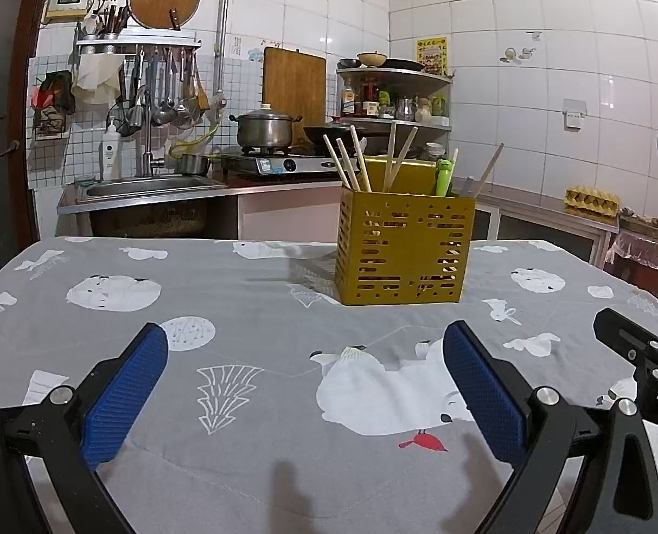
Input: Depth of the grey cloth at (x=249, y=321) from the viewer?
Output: 32.7 cm
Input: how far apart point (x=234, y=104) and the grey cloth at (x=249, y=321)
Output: 152.6 cm
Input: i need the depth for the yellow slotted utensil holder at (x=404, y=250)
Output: 36.9 cm
